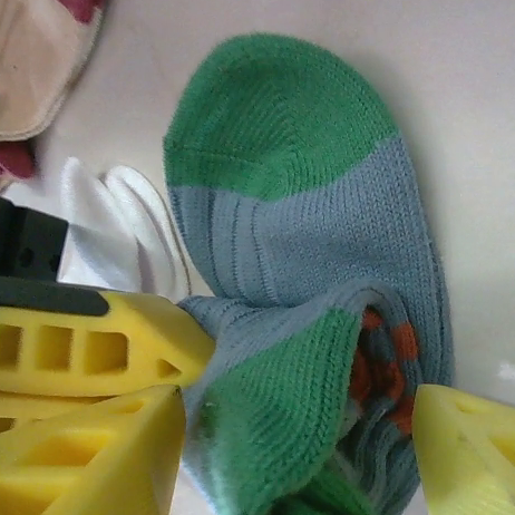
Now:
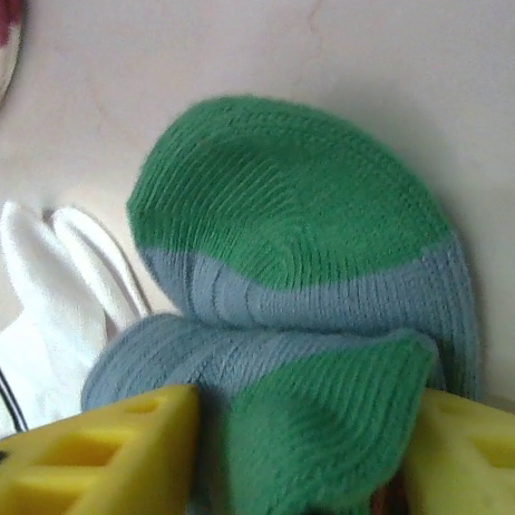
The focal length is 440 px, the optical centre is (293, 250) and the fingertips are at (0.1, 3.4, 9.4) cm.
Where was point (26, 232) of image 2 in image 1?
[82, 183]
